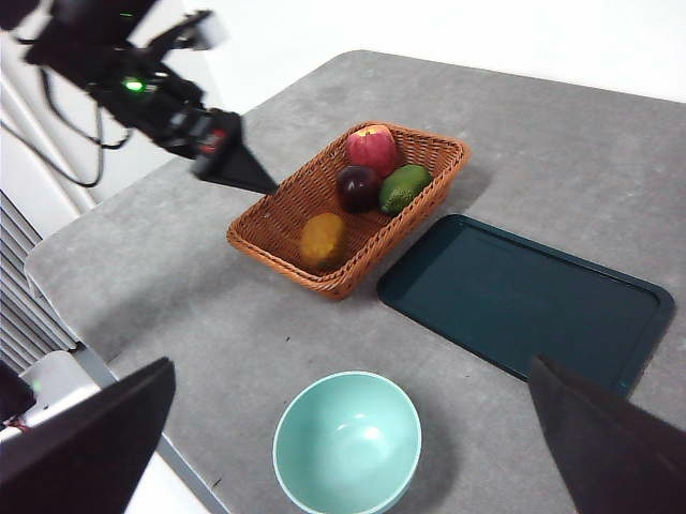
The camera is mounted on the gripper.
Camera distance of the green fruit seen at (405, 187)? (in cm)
Approximately 59.2 cm.
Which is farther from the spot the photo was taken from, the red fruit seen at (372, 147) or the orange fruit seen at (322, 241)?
The red fruit.
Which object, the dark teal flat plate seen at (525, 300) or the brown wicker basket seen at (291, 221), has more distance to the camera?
The brown wicker basket.
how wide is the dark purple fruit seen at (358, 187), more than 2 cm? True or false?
True.
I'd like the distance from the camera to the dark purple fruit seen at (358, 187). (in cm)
Approximately 61.0 cm.
